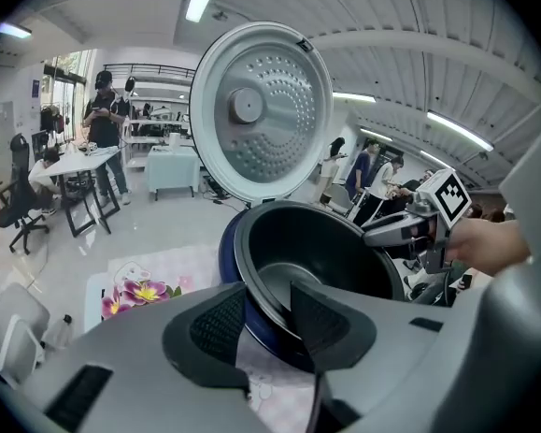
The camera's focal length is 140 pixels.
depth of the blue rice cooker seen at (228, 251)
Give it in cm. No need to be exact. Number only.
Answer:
14
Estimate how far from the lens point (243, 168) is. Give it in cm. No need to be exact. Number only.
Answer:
20
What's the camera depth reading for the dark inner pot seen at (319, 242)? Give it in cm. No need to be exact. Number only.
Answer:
29
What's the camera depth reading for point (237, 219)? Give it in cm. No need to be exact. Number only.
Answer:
19
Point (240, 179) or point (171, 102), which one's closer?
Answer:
point (240, 179)
